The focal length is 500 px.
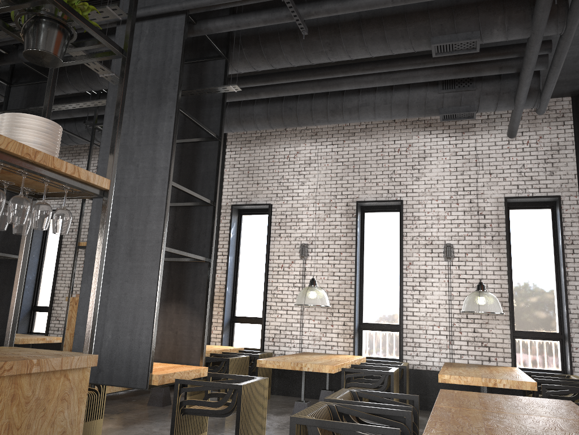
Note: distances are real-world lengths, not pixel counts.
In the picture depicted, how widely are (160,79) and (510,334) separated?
6239 millimetres

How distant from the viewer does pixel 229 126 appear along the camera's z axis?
8.27 meters

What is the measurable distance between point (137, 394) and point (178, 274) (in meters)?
3.42

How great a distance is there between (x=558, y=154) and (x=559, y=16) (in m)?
3.54

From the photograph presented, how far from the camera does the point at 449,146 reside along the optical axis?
855 cm

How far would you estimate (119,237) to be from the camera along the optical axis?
15.4 feet

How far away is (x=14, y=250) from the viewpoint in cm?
638

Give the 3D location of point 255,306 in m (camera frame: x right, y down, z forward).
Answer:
(-0.64, 1.85, 9.38)

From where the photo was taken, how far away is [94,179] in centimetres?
285

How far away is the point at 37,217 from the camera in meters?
2.61

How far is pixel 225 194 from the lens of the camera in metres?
9.75

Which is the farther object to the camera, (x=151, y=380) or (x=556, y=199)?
(x=556, y=199)

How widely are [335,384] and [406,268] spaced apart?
7.38 ft

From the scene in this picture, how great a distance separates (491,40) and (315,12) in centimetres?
198

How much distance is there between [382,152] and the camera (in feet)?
29.3

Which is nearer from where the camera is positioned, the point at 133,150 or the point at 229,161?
the point at 133,150

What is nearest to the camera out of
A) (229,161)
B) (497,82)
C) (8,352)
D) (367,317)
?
(8,352)

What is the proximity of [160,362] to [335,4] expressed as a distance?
4082 millimetres

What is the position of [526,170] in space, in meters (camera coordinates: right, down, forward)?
(3.81, -0.60, 8.07)

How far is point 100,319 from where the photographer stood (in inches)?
180

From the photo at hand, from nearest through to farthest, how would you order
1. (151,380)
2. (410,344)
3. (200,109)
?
(151,380)
(200,109)
(410,344)

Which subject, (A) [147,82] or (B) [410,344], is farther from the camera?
(B) [410,344]

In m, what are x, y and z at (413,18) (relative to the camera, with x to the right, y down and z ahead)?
(1.33, -2.01, 5.37)
